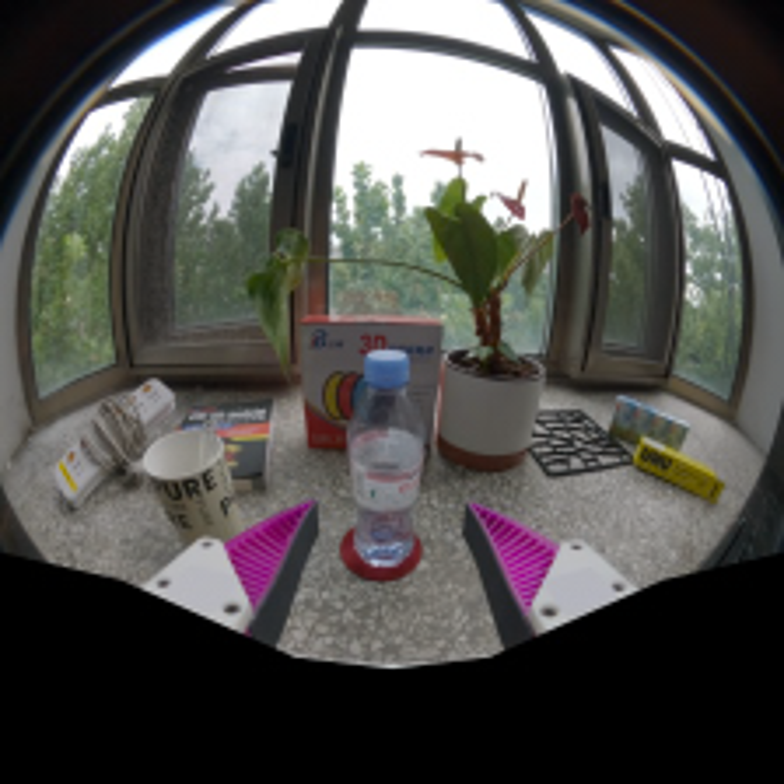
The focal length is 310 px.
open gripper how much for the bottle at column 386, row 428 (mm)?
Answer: 54 mm
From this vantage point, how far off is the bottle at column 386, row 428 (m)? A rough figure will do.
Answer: 0.22 m
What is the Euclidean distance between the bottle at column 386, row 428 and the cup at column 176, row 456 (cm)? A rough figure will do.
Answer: 22 cm
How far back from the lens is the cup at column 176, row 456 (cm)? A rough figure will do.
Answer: 24 cm
